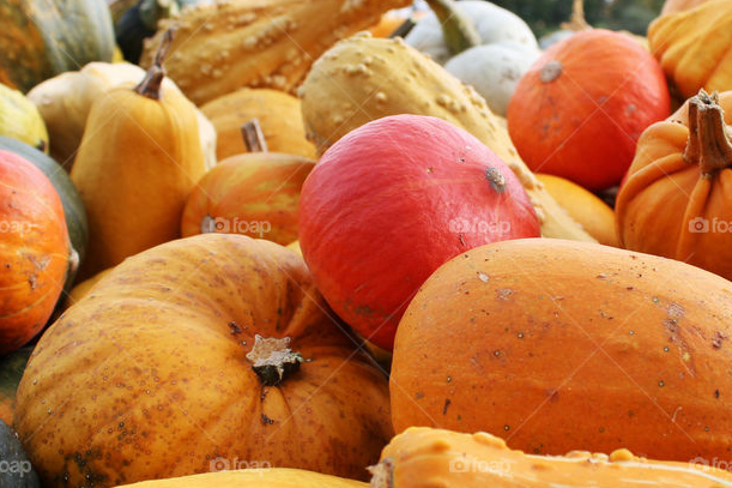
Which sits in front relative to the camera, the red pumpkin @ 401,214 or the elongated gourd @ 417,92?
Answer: The red pumpkin.
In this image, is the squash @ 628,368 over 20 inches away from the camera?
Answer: No.
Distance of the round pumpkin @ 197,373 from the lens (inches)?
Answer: ~17.5 inches.
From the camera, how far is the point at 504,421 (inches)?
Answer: ~14.8 inches.
